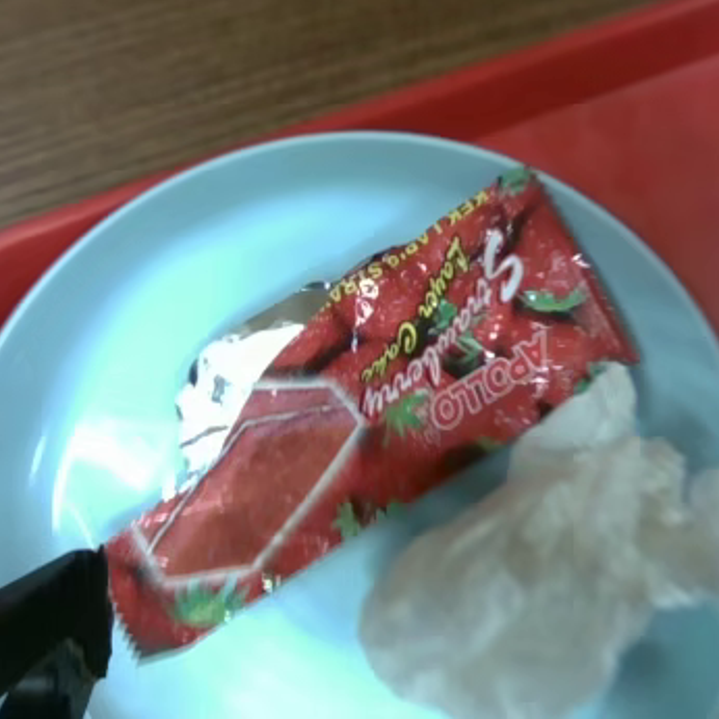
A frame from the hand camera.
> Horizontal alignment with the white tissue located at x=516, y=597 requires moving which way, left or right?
right
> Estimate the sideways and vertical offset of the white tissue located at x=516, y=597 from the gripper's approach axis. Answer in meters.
right: 0.018 m, down: 0.047 m
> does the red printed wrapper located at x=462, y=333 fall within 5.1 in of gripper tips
yes
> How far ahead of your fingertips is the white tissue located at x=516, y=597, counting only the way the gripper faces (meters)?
0.043 m
